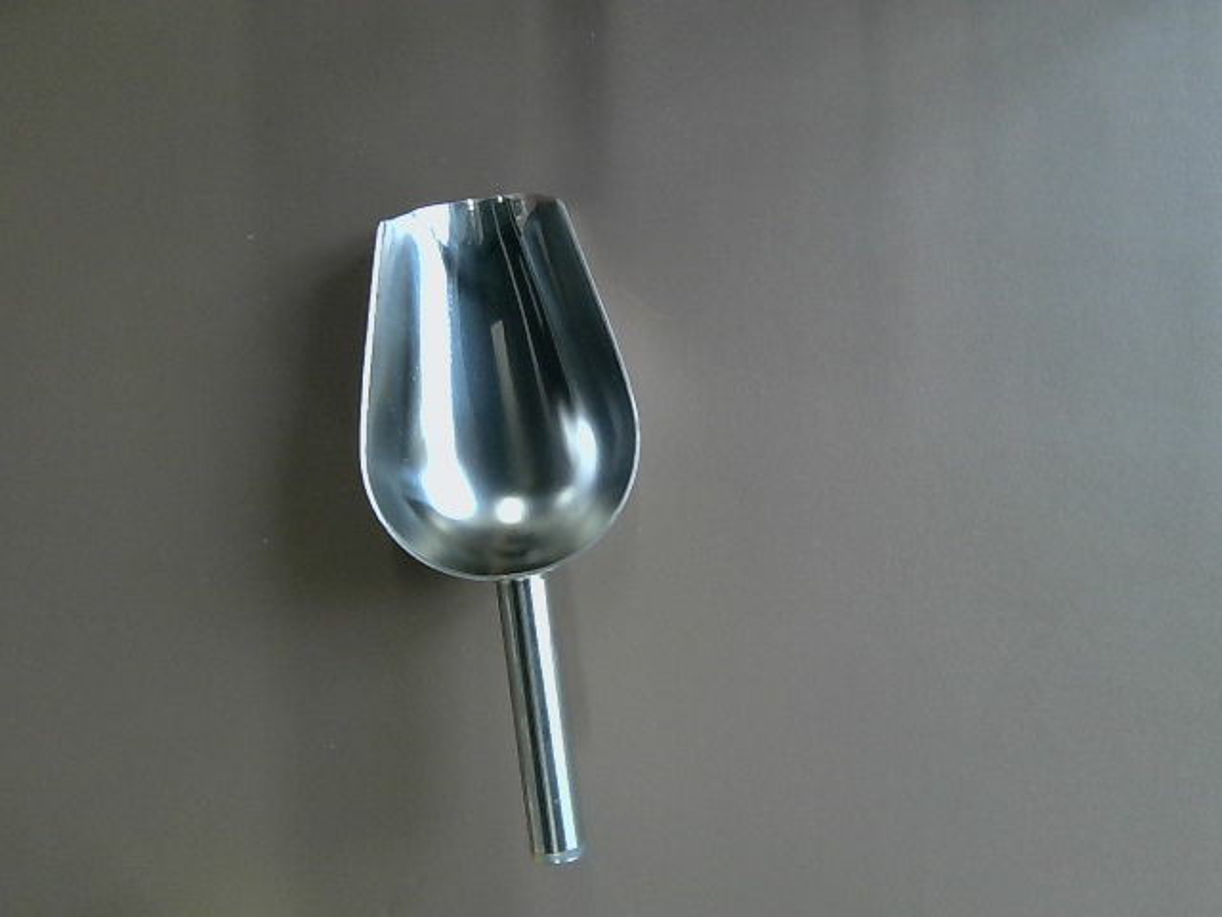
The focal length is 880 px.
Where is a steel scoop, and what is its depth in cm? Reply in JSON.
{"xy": [499, 411], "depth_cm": 31.7}
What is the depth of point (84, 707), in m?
0.349
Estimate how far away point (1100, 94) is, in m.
0.340
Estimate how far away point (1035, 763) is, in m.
0.345
